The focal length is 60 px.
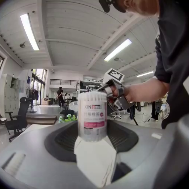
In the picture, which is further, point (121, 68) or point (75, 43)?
point (121, 68)

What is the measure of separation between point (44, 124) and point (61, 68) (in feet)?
9.160

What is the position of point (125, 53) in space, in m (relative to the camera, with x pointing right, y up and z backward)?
(1.353, 1.741, -1.912)

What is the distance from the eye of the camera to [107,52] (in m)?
1.878

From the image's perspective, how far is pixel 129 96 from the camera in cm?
18.6

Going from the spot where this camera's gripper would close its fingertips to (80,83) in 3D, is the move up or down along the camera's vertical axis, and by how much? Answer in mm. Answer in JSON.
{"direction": "up", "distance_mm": 544}

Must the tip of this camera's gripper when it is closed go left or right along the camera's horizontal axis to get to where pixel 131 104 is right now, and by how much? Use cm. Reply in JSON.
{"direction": "right", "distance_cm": 13.0}

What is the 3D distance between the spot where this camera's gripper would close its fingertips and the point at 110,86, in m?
0.116

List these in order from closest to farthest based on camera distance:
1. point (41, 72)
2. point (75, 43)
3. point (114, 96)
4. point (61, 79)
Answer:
1. point (114, 96)
2. point (75, 43)
3. point (41, 72)
4. point (61, 79)

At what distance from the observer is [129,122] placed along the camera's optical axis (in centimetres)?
199.1

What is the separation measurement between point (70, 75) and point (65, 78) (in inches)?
27.34

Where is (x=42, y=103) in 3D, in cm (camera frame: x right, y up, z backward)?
(-542.6, -102.7, -446.2)

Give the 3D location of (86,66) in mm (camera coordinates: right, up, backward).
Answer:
(-440, 1630, -2959)

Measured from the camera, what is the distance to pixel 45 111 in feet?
8.442

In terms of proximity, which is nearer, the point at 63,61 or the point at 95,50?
the point at 95,50

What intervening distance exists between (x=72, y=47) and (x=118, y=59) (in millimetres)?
1749

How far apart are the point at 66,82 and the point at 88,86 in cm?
514.9

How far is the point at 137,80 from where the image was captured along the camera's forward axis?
15.479 feet

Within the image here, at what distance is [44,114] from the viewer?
204.1cm

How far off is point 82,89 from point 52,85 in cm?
584.1

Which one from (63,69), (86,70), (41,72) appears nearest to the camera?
(63,69)

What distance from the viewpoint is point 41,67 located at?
1.945 meters

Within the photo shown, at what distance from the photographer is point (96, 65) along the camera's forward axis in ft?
9.760

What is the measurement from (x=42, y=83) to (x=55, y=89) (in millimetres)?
1932

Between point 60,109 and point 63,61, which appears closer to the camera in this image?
point 63,61

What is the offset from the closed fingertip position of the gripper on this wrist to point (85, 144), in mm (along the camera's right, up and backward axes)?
(-58, -292, -190)

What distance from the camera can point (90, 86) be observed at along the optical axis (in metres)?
2.709
